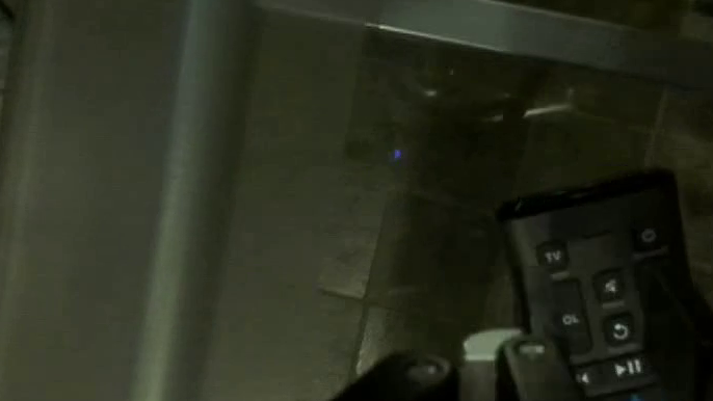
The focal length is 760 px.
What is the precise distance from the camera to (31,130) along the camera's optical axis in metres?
0.25

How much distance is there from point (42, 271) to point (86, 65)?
2.61 inches

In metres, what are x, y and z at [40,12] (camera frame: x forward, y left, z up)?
(0.247, 0.093, 0.056)

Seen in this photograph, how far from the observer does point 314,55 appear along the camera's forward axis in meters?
0.25

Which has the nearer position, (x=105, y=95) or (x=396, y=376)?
(x=396, y=376)

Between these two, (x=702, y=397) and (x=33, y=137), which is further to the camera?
(x=33, y=137)

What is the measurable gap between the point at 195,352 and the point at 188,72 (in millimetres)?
92

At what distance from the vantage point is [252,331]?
0.26 m

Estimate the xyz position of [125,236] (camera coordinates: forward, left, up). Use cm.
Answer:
(25.8, 7.3, -1.2)

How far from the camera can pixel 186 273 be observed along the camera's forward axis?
259 millimetres

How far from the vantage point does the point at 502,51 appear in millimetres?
242

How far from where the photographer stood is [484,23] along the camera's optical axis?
0.24 metres

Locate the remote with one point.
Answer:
(591, 276)

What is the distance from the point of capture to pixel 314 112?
0.25m

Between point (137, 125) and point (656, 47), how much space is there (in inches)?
6.55

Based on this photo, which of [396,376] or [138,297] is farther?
[138,297]

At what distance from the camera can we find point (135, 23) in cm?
25.0

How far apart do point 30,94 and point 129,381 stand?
0.317 feet
